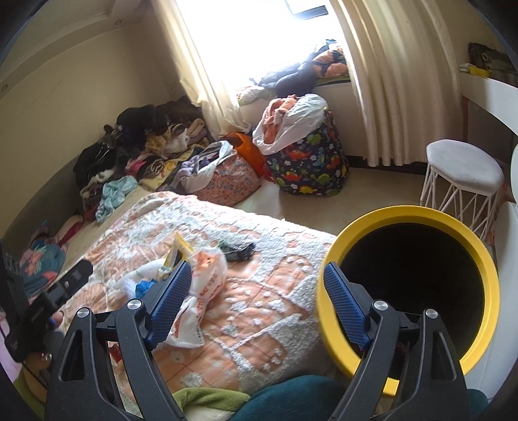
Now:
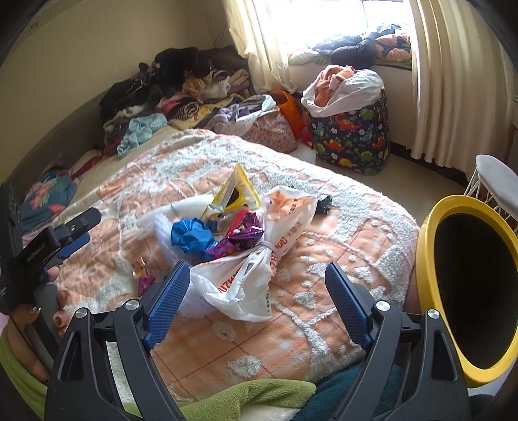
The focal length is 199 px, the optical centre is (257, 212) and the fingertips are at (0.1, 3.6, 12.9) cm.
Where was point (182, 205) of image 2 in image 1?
[144, 269]
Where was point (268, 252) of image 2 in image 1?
[194, 299]
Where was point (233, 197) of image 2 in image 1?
[177, 258]
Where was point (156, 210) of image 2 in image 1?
[128, 274]
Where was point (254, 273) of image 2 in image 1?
[184, 315]
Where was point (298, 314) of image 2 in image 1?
[225, 341]
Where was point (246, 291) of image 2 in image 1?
[179, 327]
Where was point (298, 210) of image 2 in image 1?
[213, 265]
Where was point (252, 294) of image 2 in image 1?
[185, 329]
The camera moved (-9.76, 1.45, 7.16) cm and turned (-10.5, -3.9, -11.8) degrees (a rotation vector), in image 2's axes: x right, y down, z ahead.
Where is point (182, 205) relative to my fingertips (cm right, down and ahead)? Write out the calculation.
In image 1: (144, 269)
Lens distortion: too large to triangulate
Depth ≈ 29.1 cm
Right of the camera ≈ -11.5 cm
Down from the camera ≈ -1.1 cm
From the fingertips = (right, down, depth) - fingertips = (-11.5, -1.1, 29.1) - (0.1, 3.6, 12.9) = (-11.6, -4.7, 16.2) cm
Would the fingertips close on that exact spot? no
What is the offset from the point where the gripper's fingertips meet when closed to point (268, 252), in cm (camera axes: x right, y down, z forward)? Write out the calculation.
In image 1: (194, 299)
Lens distortion: too large to triangulate
Depth ≈ 19.3 cm
Right of the camera = (x - centre x) * depth / focal length = (268 - 257) * 19.3 / 199 = 1.1 cm
Down from the camera = (y - centre y) * depth / focal length = (252 - 212) * 19.3 / 199 = 3.9 cm
From the fingertips = (right, down, depth) - fingertips = (1.1, 3.9, 19.3) - (0.1, 3.6, 12.9) = (1.0, 0.3, 6.4) cm
Would the fingertips close on that exact spot? no
